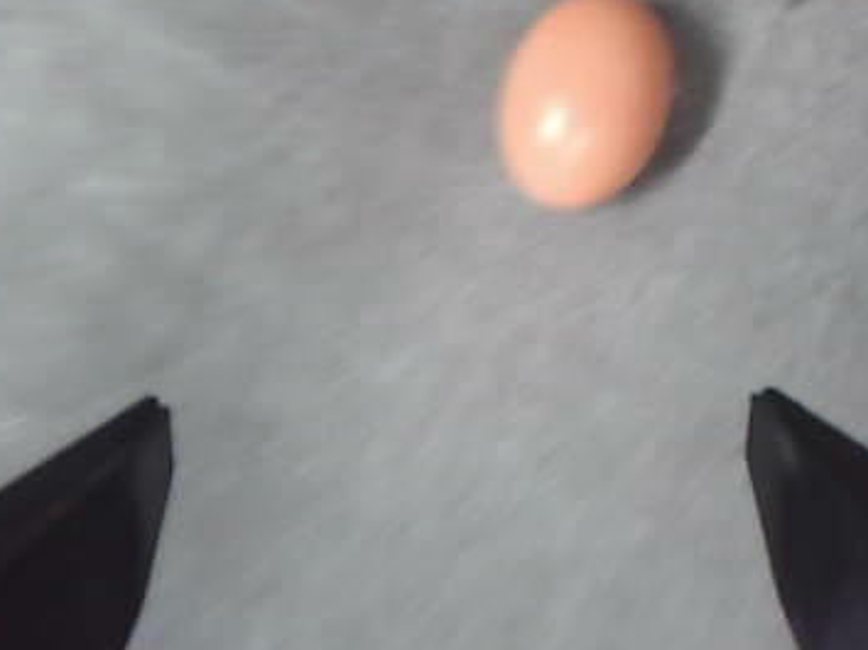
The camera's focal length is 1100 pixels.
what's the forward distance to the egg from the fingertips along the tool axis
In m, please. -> 0.161 meters
